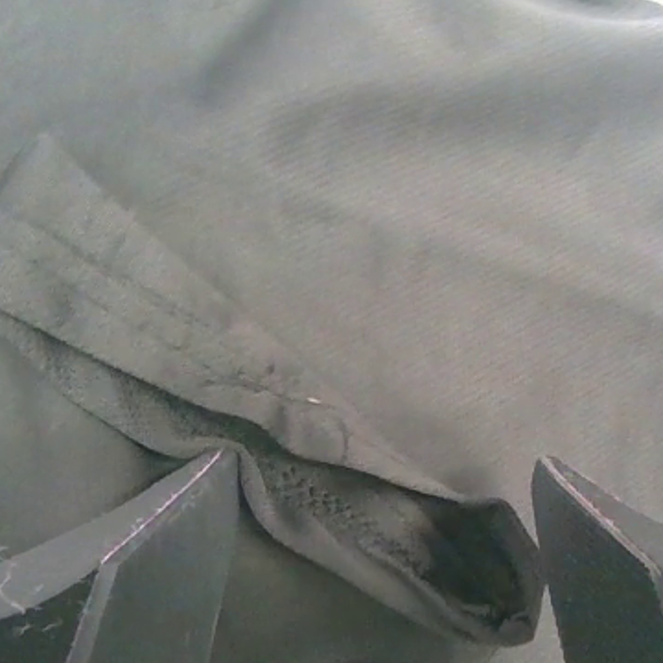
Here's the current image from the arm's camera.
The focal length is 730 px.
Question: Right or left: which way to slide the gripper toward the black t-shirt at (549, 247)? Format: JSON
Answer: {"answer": "right"}

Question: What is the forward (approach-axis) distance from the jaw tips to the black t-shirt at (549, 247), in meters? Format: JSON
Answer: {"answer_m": 0.064}

